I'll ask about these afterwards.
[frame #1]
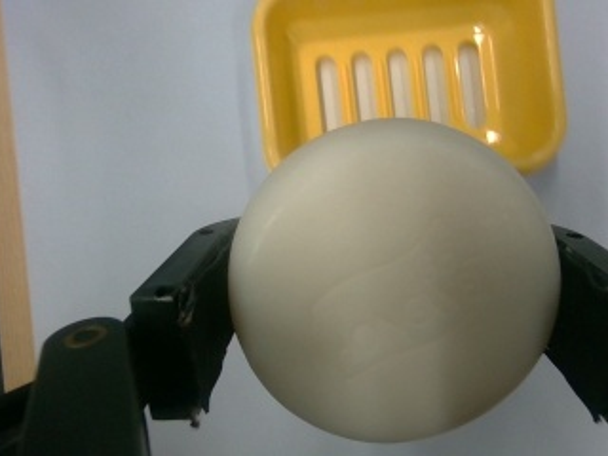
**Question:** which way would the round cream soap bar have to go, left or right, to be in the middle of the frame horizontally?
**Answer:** left

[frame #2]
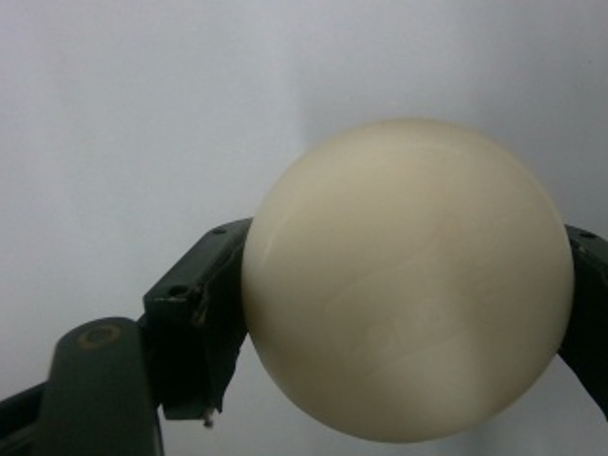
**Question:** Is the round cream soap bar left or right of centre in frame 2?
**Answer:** right

